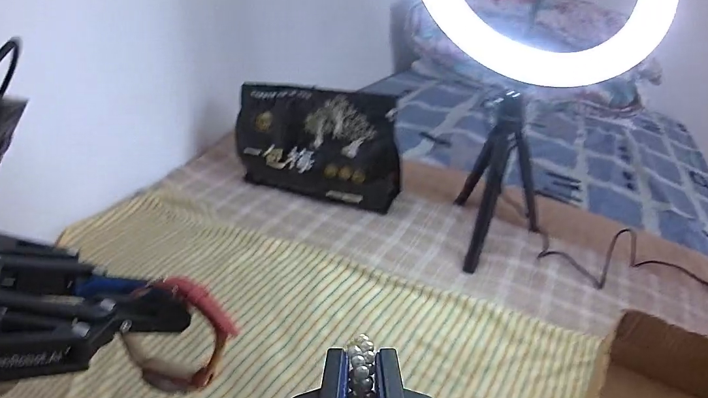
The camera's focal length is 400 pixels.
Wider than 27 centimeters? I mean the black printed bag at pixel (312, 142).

No

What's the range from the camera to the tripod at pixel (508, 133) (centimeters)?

39.6 centimeters

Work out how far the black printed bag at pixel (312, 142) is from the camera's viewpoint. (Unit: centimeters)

50.9 centimeters

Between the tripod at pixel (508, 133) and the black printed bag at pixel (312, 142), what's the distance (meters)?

0.249 meters

